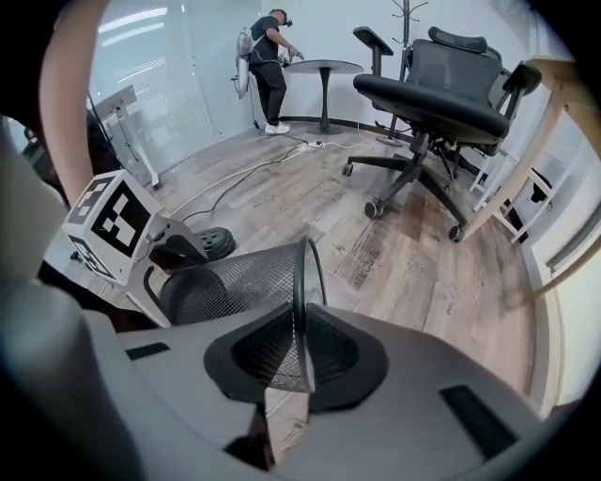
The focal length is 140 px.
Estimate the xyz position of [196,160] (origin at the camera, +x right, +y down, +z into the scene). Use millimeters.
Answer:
(-1057, -790, 1155)

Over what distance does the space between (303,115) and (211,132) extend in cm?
146.4

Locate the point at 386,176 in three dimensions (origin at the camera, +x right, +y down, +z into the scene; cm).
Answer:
(52.8, -37.9, 76.0)

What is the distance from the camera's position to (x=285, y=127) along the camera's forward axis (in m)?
1.410

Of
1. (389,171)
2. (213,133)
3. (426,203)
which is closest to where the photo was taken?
(426,203)

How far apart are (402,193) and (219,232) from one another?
0.865 meters

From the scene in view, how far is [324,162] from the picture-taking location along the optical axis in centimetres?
86.7

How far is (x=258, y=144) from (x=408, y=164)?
4.211ft

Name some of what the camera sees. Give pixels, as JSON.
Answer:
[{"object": "mesh wastebasket", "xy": [235, 287]}]

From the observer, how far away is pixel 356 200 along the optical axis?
604mm

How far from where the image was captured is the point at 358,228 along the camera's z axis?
0.499m

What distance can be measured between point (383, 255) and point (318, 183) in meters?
0.467

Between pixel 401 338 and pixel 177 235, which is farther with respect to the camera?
pixel 177 235

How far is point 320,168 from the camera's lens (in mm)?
811

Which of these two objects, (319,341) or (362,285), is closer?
(319,341)

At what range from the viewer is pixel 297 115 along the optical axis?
1.976m

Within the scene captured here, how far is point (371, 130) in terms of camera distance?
152.6 centimetres

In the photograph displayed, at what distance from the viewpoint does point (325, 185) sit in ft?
2.253
